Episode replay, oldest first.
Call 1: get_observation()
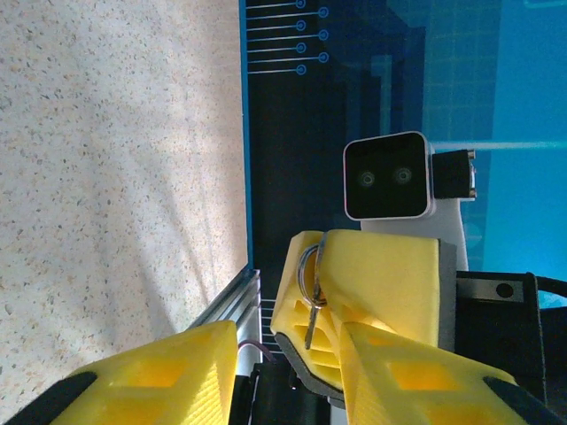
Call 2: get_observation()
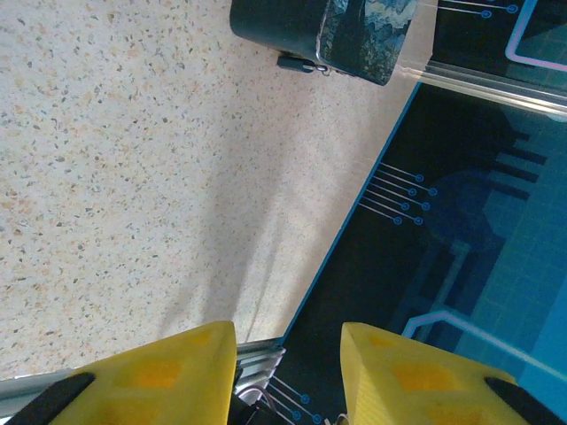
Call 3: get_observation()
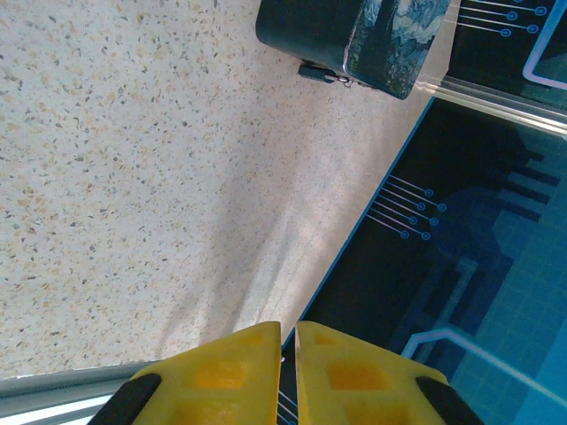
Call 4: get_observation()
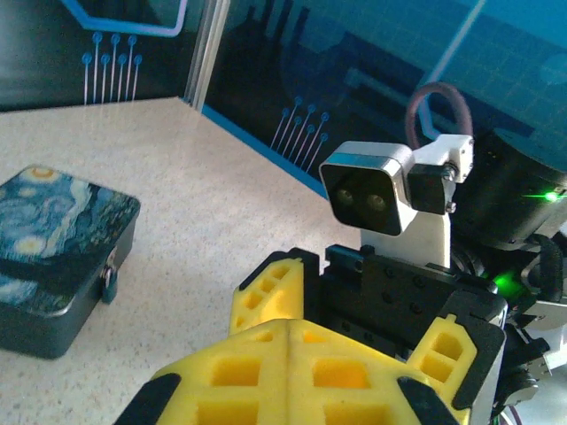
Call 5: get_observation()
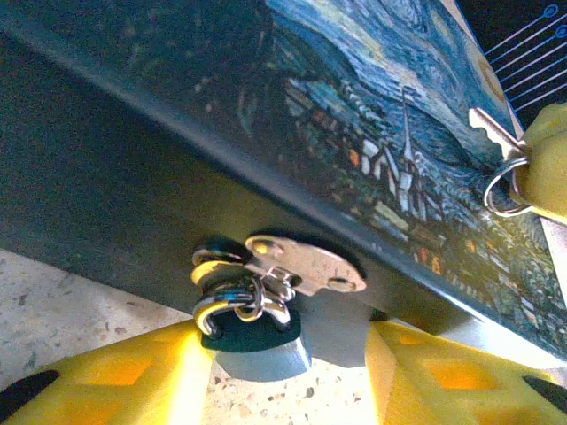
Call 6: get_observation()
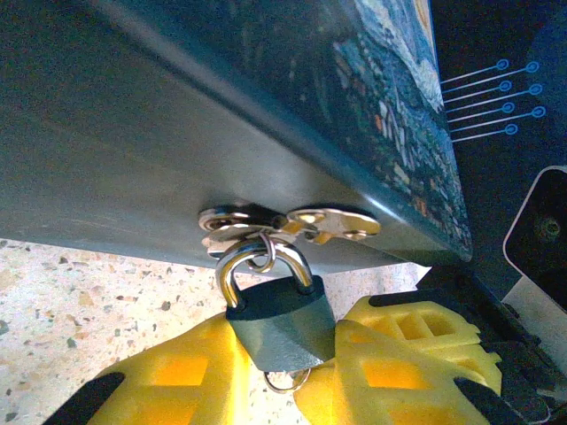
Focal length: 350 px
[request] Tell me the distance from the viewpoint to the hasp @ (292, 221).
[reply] Around 65 mm
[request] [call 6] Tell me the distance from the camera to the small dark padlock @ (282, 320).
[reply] Around 78 mm
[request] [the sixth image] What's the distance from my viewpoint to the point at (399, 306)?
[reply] Around 127 mm
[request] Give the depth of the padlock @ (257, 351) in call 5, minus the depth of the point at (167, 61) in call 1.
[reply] -252 mm
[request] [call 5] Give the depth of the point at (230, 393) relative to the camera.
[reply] Around 105 mm
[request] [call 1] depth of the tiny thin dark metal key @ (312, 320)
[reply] Around 93 mm
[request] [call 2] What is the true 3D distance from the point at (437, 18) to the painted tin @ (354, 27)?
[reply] Around 592 mm
